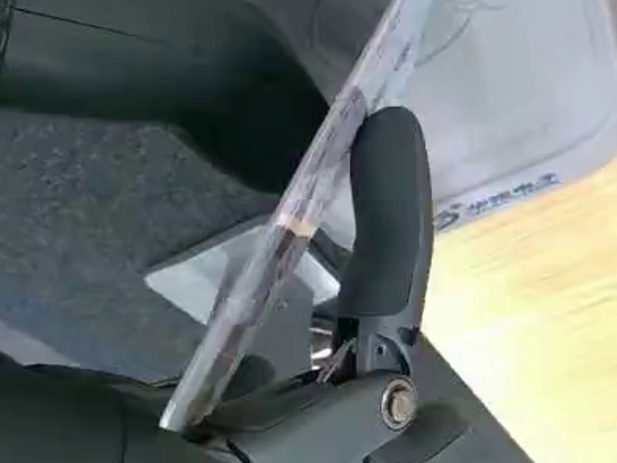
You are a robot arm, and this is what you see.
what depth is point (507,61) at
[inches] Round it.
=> Somewhere near 6 inches.
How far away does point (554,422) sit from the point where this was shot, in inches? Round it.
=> I'd estimate 13 inches.
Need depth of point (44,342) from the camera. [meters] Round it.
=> Roughly 1.54 meters.
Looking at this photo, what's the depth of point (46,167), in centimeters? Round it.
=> The camera is 115 centimeters from point (46,167).
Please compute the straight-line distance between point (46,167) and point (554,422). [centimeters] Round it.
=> Estimated: 100 centimeters.
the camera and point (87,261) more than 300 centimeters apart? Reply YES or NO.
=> NO
